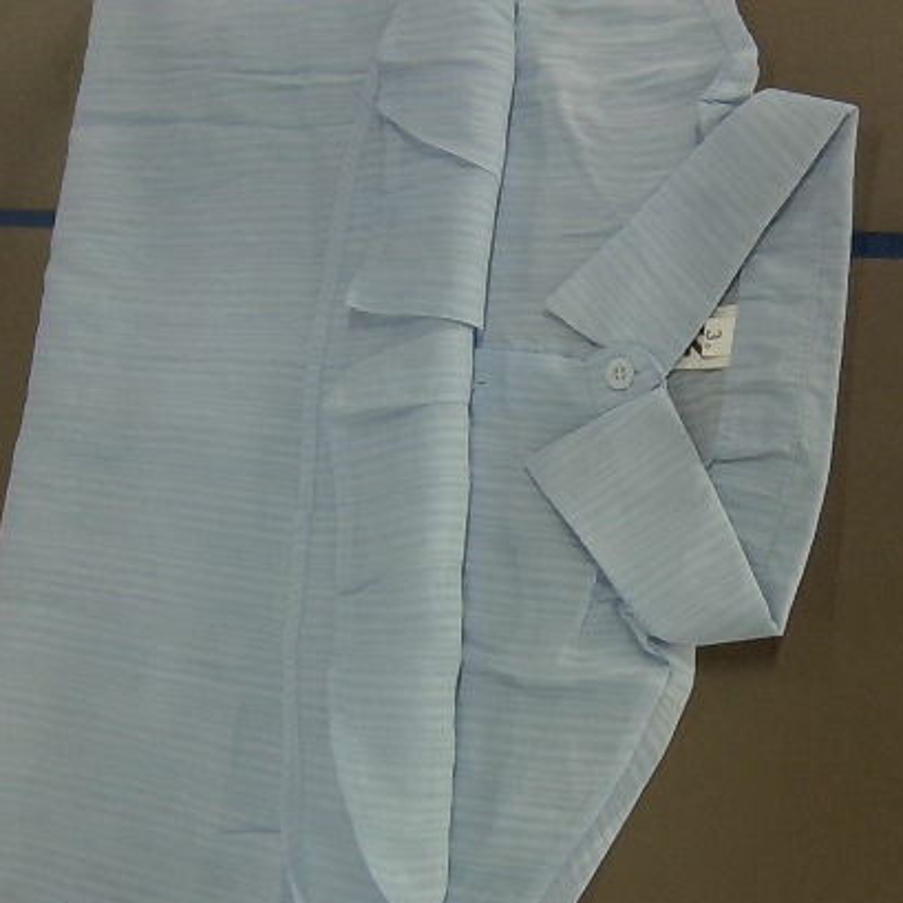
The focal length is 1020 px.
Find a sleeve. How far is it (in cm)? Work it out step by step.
Pixel: (703, 542)
Opposite edges: (656, 637), (720, 122)
Span in pixels = sqrt((720 - 656)^2 + (637 - 122)^2) = 519 px
Actual span: about 20.1 cm
Distance from the camera = focal length * actual span / span in pixels = 1020 * 20.1 / 519 = 39.5 cm
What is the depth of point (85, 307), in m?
0.50
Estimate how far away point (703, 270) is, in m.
0.39
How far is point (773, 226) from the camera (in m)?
0.39
